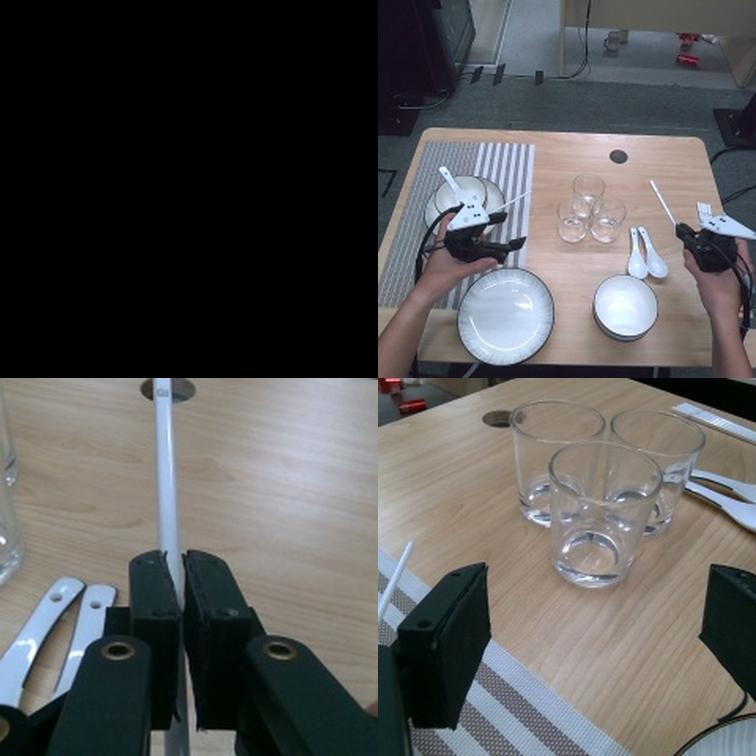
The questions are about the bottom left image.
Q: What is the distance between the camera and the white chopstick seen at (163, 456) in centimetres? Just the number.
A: 13.1
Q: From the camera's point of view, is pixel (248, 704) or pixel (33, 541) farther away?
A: pixel (33, 541)
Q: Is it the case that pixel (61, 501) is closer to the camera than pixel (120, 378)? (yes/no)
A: Yes
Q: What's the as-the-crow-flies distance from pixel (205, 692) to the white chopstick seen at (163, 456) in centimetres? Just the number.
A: 8.1
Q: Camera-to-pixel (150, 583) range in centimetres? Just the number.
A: 8.5
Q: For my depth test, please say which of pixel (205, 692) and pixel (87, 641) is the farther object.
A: pixel (87, 641)
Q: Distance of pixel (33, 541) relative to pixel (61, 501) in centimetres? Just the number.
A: 3.8
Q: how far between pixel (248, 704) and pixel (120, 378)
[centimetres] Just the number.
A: 36.6
